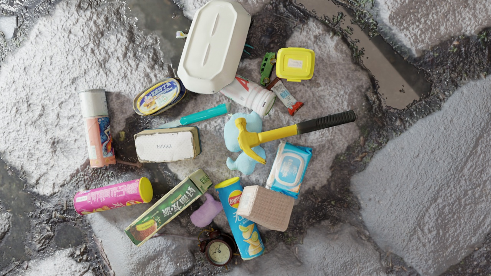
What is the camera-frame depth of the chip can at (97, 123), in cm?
98.4
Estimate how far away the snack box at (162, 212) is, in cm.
95.0
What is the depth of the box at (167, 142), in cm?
95.8
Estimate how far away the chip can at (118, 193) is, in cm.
99.8
